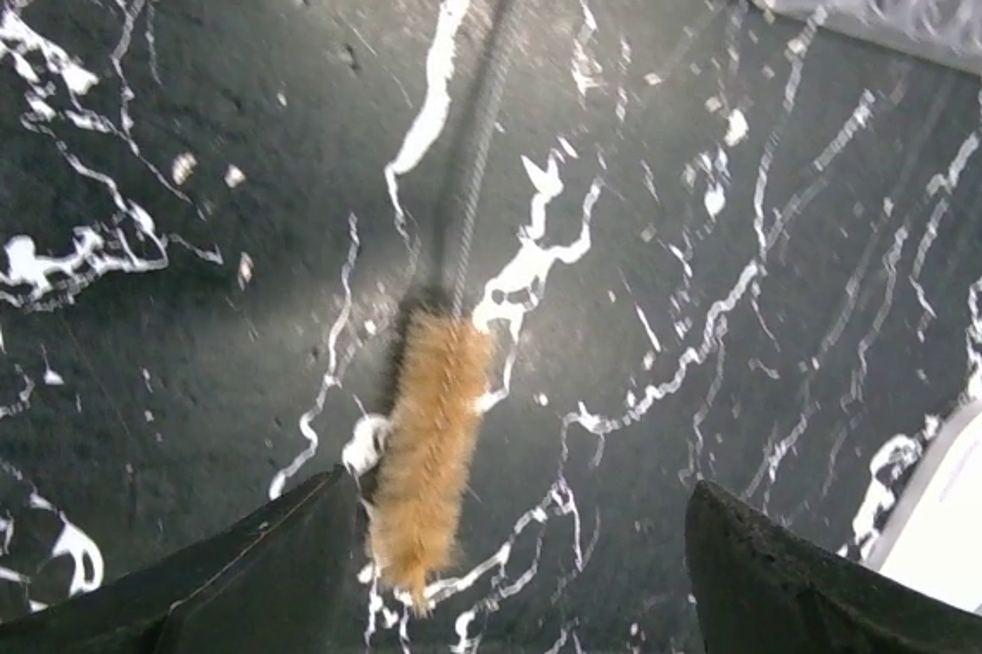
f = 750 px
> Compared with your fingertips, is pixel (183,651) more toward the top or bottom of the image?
Pixel (183,651) is closer to the bottom edge than the fingertips.
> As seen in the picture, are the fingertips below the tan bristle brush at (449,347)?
Yes.
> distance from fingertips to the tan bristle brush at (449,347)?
Distance is 2.7 inches.
